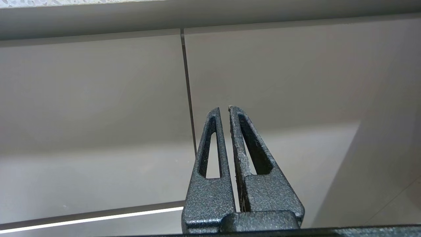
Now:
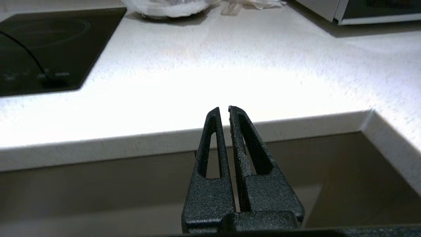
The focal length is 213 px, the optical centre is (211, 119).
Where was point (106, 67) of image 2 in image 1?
out of view
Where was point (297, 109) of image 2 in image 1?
out of view
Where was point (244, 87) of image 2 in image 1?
out of view
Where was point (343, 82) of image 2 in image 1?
out of view
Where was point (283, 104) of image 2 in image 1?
out of view
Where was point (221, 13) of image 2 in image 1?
out of view
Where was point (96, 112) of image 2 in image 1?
out of view
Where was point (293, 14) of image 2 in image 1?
out of view
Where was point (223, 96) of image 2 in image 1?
out of view
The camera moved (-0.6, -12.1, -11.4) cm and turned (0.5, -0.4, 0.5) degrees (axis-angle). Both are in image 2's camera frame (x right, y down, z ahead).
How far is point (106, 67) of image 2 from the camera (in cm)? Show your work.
Same point in image 1: out of view, so can't triangulate
Estimated depth: about 35.4 cm
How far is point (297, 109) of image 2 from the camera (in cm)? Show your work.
Same point in image 1: out of view, so can't triangulate
Estimated depth: about 26.5 cm
